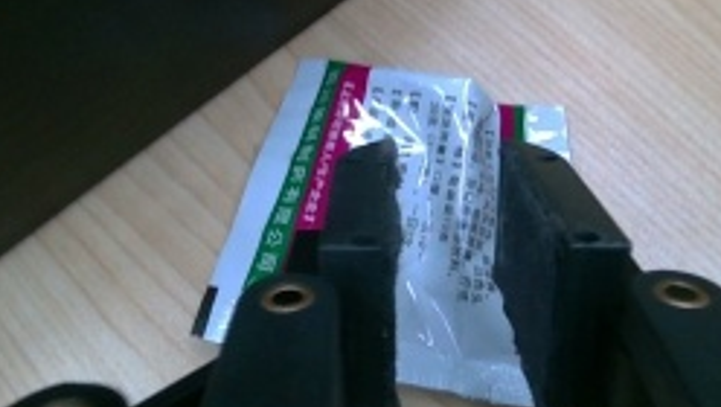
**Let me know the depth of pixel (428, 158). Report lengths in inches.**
5.3 in

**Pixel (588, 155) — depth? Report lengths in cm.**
15.0 cm

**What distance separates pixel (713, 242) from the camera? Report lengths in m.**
0.144 m

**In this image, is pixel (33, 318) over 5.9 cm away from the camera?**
yes

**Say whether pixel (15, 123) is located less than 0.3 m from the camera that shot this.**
yes

